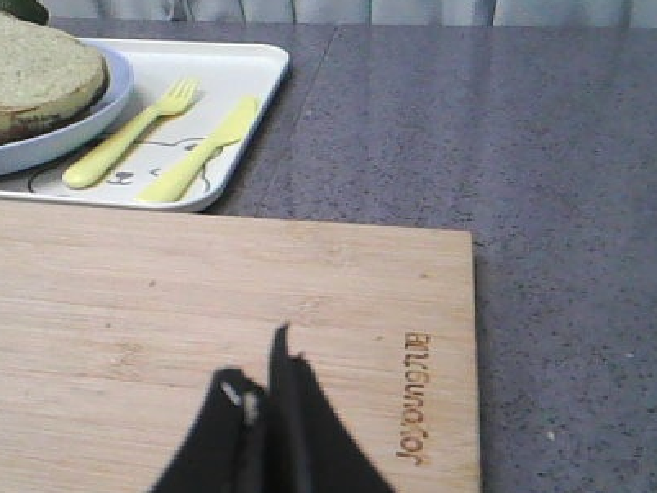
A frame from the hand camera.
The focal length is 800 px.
At what distance from the camera does pixel [222, 416] appear?
=> ~9.6 cm.
Range to pixel [408, 392]?
=> ~32.2 cm.
farther from camera: pixel [235, 148] or pixel [338, 102]?
=> Pixel [338, 102].
